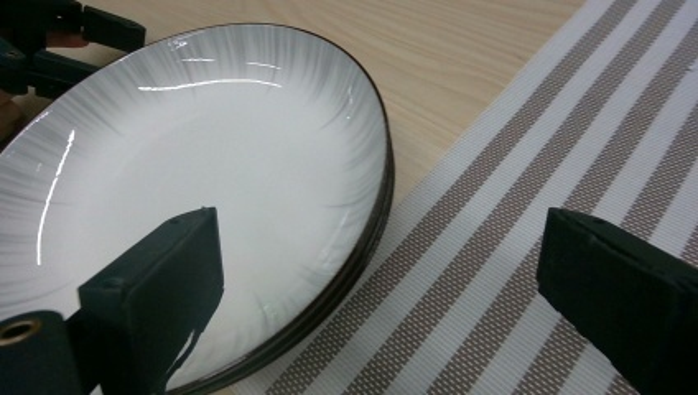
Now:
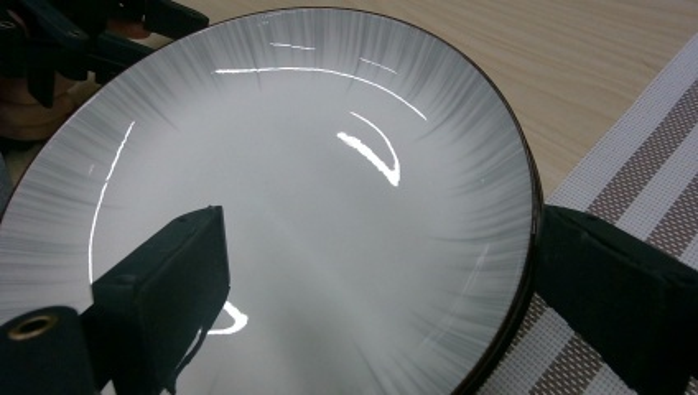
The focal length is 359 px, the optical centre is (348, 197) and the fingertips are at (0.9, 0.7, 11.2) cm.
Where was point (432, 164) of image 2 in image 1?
[331, 148]
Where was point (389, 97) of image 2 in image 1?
[299, 99]
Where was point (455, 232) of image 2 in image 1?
[341, 200]
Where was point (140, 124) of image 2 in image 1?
[88, 133]
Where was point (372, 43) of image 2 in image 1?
[284, 52]
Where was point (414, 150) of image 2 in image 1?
[316, 138]
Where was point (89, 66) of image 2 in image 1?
[28, 82]
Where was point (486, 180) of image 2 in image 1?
[364, 155]
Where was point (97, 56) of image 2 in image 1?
[35, 73]
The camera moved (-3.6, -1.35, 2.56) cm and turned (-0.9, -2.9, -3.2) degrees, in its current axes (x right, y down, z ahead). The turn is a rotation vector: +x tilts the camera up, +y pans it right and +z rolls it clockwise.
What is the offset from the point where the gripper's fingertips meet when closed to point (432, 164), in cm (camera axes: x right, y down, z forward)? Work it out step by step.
Match in image 1: (331, 148)
Lens distortion: small
Corrected for the turn = (331, 148) rotated by (0.9, 2.9, 3.2) degrees = (352, 142)
Shift in x = 352 − 432 = -80 px
Pixels from centre = 352 − 348 = 4 px
Depth = (focal length × move right − pixels from centre × move ahead) / shift = (359 × (-3.6) − 4 × 2.56) / (-80) = (-1292.4 − 10.24) / (-80) = -1302.64 / (-80) = 16.3 cm
Right of the camera = (x − centre x) × depth / focal length = (432 − 348) × 16.3 / 359 = 3.8 cm
Down from the camera = (y − centre y) × depth / focal length = (164 − 197) × 16.3 / 359 = -1.5 cm
From the fingertips = (right, down, depth) − fingertips = (3.8, -1.5, 16.3) − (0.9, 0.7, 11.2) = (2.9, -2.2, 5.1) cm
Would the fingertips close on that exact spot? no
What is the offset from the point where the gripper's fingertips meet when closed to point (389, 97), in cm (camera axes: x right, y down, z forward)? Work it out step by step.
Match in image 1: (299, 99)
Lens distortion: small
Corrected for the turn = (299, 99) rotated by (0.9, 2.9, 3.2) degrees = (323, 91)
Shift in x = 323 − 389 = -66 px
Pixels from centre = 323 − 348 = -25 px
Depth = (focal length × move right − pixels from centre × move ahead) / shift = (359 × (-3.6) − (-25) × 2.56) / (-66) = (-1292.4 − (-64)) / (-66) = -1228.4 / (-66) = 18.6 cm
Right of the camera = (x − centre x) × depth / focal length = (389 − 348) × 18.6 / 359 = 2.1 cm
Down from the camera = (y − centre y) × depth / focal length = (97 − 197) × 18.6 / 359 = -5.2 cm
From the fingertips = (right, down, depth) − fingertips = (2.1, -5.2, 18.6) − (0.9, 0.7, 11.2) = (1.2, -5.9, 7.4) cm
Would the fingertips close on that exact spot? no
